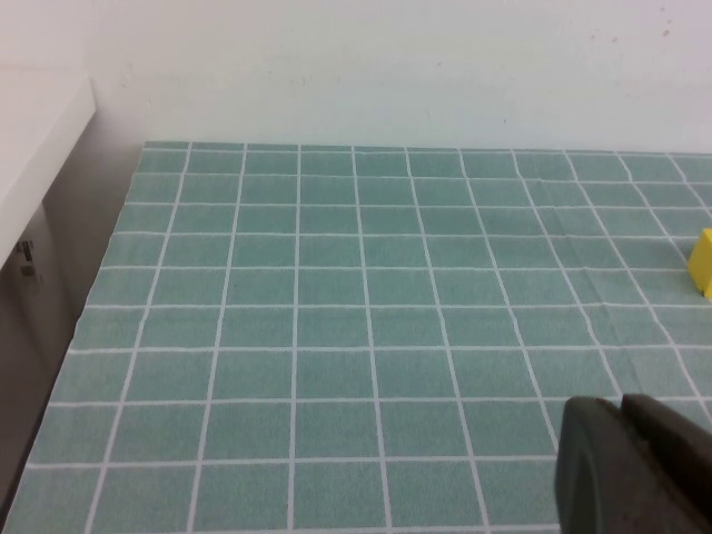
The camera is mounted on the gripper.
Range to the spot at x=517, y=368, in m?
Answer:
~0.424 meters
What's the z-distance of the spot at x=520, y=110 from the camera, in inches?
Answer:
~24.8 inches
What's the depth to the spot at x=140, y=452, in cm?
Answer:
~36.2 centimeters
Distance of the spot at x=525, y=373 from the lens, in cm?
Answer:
~42.1 centimeters
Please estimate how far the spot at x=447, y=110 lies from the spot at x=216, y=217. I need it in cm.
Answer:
~23.9 centimeters
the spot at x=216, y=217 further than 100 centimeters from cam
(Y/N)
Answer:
N
